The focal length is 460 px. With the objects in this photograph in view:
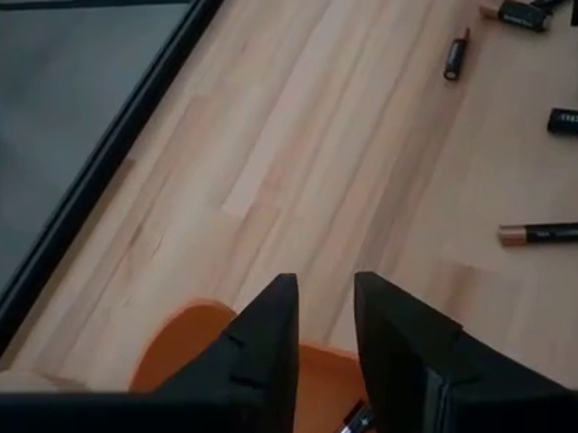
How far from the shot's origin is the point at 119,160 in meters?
0.416

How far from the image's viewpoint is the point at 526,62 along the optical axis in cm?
30.5

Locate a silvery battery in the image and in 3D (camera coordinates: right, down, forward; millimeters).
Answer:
(342, 432), at (26, 107, 228)

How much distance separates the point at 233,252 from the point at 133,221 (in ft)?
0.346

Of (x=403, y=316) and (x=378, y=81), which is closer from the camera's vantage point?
(x=403, y=316)

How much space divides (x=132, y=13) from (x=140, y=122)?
222.2 cm

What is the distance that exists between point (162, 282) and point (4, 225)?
1878mm

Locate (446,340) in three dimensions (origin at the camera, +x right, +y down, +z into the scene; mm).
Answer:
(24, 19, 71)

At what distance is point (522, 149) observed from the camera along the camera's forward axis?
278 millimetres

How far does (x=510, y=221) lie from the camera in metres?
0.260

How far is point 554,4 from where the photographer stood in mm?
314

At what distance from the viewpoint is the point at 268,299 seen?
89 mm

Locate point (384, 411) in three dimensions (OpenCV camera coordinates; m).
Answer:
(0.017, 0.036, 0.084)

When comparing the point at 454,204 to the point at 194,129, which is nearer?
the point at 454,204

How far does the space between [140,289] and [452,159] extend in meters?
0.237

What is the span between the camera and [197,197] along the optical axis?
0.361 metres

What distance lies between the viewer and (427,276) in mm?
263

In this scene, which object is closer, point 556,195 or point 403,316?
point 403,316
